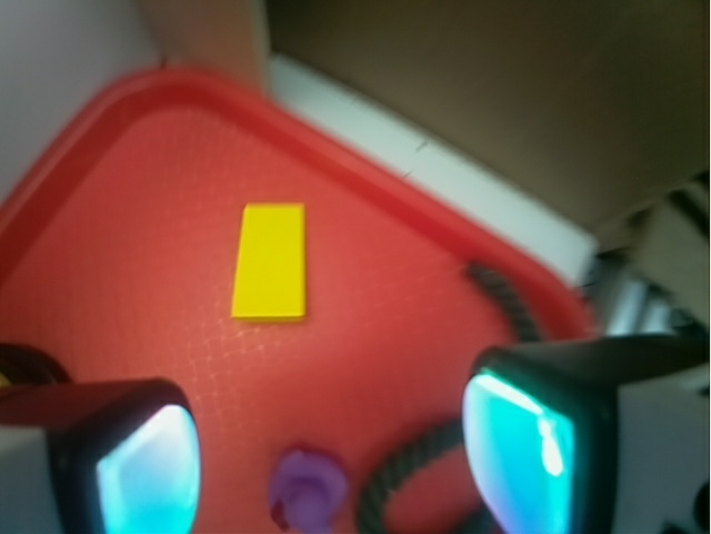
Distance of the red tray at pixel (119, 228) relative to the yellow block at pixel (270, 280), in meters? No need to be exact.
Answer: approx. 0.08 m
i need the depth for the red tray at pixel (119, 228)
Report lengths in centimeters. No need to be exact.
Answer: approx. 18 cm
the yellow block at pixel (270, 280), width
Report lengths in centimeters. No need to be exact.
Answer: approx. 3 cm
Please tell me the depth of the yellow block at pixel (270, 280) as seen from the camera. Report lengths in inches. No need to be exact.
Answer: approx. 7 in
